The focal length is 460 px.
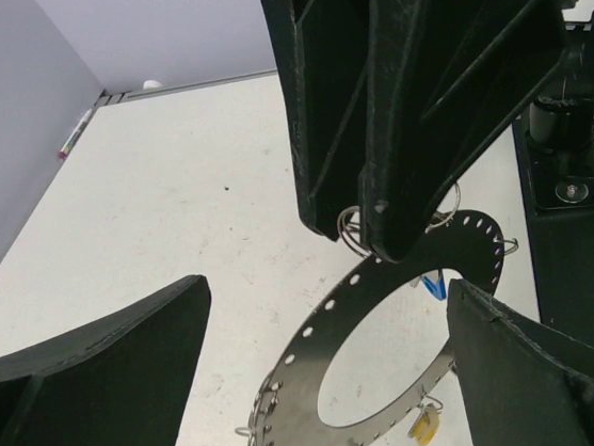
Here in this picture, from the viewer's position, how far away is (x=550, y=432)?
7.1cm

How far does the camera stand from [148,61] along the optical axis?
0.885 m

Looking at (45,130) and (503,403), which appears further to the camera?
(45,130)

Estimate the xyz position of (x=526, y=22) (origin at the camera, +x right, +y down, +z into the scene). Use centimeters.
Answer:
(6.2, -5.4, 12.0)

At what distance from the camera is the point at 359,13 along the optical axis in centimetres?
13.5

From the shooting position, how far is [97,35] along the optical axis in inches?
33.90

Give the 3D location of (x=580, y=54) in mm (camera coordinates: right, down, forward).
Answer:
(236, -140, 363)

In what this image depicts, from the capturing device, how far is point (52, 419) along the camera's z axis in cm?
7.5

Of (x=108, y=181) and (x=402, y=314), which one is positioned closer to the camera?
(x=402, y=314)

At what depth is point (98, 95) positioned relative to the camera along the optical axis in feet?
3.104

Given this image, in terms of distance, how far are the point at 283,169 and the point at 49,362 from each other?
1.767 feet

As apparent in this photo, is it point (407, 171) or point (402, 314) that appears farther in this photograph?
point (402, 314)

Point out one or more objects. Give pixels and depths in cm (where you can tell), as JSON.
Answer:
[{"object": "yellow-tagged key", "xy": [421, 426], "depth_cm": 34.6}, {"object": "keyring", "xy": [314, 346]}]

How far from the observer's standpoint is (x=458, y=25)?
0.112 m

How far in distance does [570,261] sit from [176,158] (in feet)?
1.784

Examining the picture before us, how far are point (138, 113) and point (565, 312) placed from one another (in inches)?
28.67

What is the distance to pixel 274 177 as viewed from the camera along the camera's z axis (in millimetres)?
607

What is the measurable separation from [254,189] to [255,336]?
0.210 m
